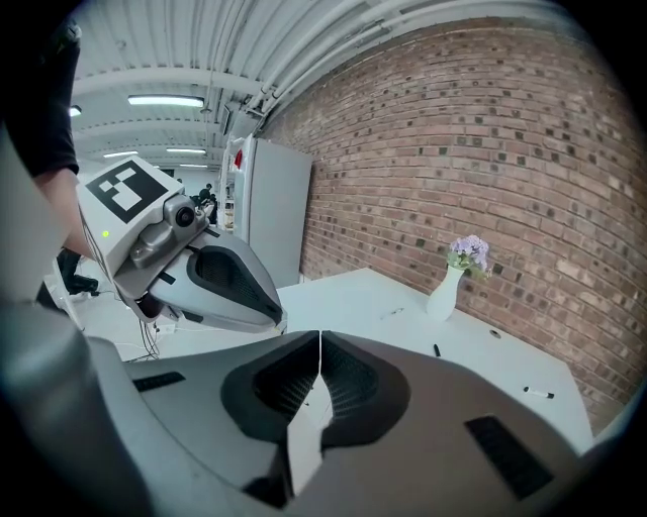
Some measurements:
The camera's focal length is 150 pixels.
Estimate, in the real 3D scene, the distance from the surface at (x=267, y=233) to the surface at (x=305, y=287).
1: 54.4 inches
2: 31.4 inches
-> 2
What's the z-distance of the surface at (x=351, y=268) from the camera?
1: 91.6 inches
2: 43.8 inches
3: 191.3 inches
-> 2
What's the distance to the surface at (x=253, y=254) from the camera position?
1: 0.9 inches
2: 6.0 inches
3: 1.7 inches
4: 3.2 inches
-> 2
